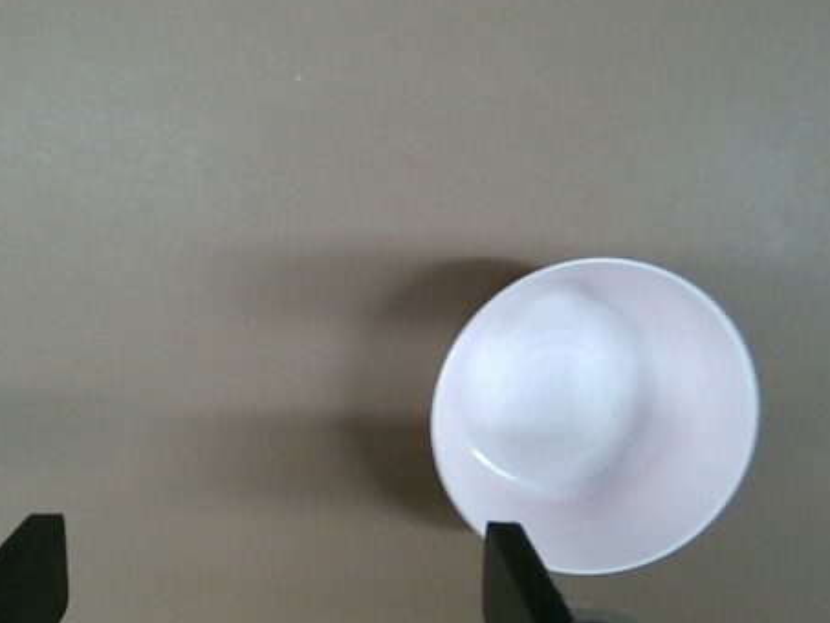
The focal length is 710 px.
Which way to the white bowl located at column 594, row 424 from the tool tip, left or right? right
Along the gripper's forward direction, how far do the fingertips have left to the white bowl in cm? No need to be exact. 14 cm
